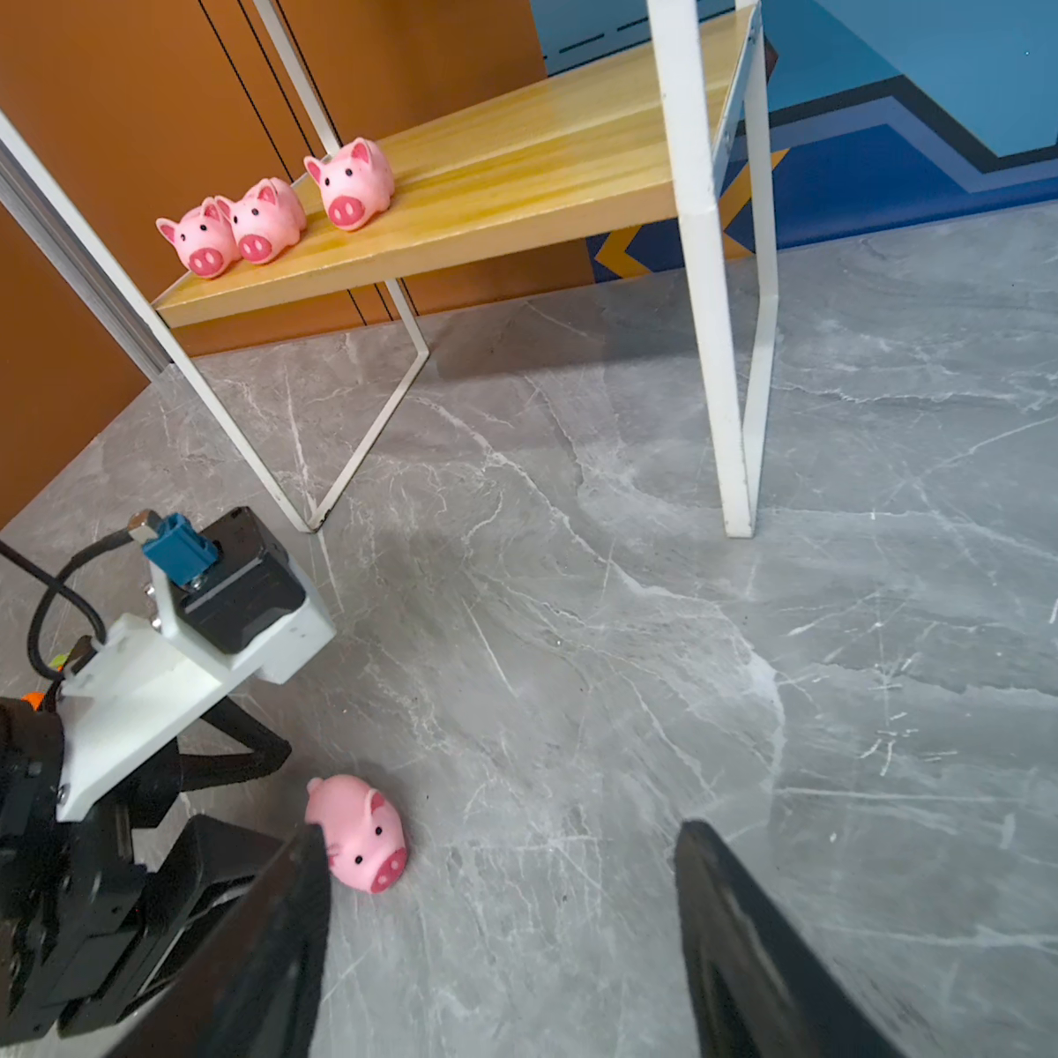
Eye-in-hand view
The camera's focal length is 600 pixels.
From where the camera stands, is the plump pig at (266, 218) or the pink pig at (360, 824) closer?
The pink pig
